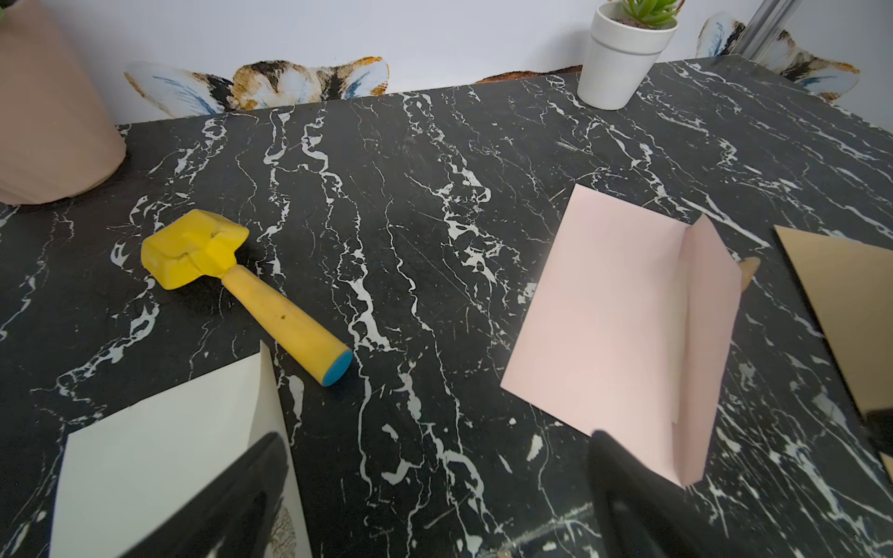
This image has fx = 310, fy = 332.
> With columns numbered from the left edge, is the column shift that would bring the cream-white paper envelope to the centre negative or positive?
positive
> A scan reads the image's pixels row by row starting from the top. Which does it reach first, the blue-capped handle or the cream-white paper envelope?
the blue-capped handle
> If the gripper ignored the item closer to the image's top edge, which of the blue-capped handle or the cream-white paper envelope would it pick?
the cream-white paper envelope
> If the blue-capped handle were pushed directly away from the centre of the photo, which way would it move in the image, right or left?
left
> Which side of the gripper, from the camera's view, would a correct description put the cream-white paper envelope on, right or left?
left
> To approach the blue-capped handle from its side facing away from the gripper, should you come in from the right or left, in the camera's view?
left
